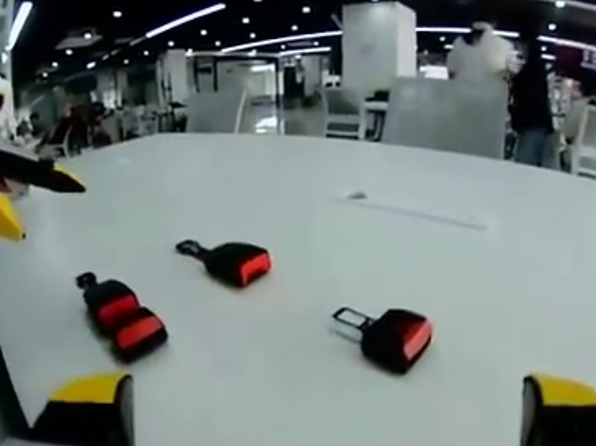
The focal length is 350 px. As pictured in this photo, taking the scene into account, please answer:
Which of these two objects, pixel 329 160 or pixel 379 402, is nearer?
pixel 379 402

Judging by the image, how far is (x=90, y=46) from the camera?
521.2cm

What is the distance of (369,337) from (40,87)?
7.270 meters

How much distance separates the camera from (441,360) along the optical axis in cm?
25.3

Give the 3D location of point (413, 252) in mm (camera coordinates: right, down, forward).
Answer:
(151, 38, 432)

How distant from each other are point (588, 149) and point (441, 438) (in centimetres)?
260.6

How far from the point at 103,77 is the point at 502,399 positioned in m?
7.369

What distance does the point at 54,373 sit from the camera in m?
0.234

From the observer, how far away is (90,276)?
387mm

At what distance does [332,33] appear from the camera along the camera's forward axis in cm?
570.0

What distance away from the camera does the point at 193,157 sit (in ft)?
3.549

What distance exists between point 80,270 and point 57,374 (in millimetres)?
209

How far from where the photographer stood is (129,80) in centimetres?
594.7

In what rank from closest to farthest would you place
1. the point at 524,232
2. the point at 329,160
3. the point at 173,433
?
the point at 173,433 → the point at 524,232 → the point at 329,160

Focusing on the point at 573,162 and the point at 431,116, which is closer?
the point at 431,116

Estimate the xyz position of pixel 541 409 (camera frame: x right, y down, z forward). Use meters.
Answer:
(0.067, 0.052, 0.067)

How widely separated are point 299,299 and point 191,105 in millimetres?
1860

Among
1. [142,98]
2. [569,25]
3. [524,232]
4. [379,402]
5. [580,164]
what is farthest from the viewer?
[142,98]

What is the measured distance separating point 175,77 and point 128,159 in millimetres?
5832

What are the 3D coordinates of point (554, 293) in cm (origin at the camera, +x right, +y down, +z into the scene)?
(30.0, 8.2, 31.7)

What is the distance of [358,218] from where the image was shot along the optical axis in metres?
0.548

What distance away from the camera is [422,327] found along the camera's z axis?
25.0 centimetres

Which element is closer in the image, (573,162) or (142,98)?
(573,162)
